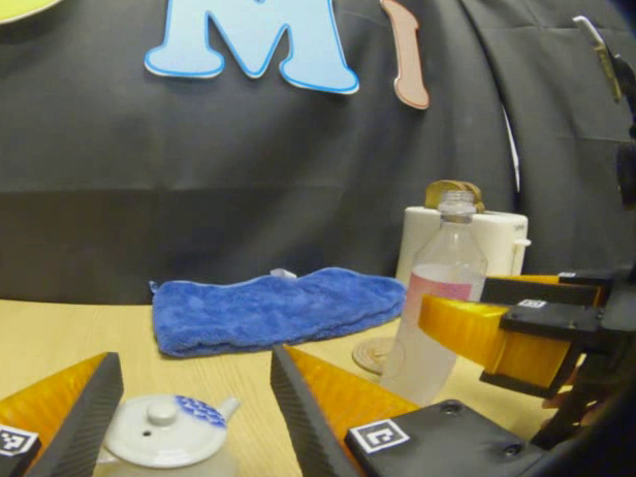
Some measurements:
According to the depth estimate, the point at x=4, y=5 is 7.8 in from the camera.
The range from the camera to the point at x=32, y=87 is 11.0 in.
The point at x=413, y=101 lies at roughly 26.7 in from the camera.
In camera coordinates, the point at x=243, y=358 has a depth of 13.6 in.
